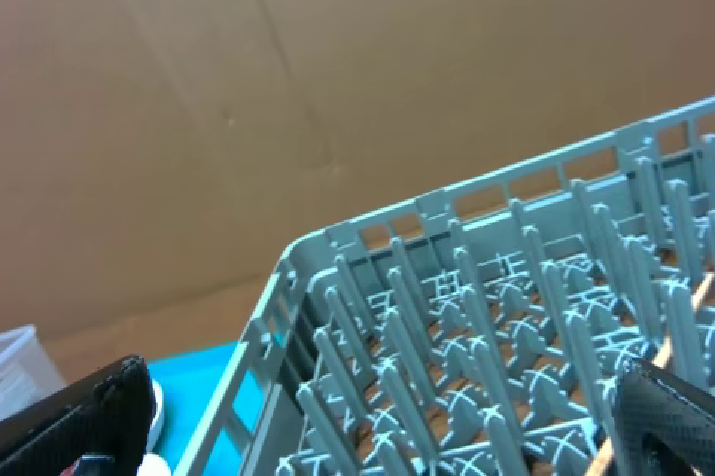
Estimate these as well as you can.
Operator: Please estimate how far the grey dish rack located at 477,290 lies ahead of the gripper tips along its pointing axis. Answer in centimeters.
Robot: Estimated 24.2 centimeters.
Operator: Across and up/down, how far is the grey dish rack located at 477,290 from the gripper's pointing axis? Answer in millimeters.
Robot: Go 73 millimeters right and 144 millimeters down.
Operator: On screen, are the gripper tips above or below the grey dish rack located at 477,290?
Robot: In the image, the gripper tips are below the grey dish rack located at 477,290.
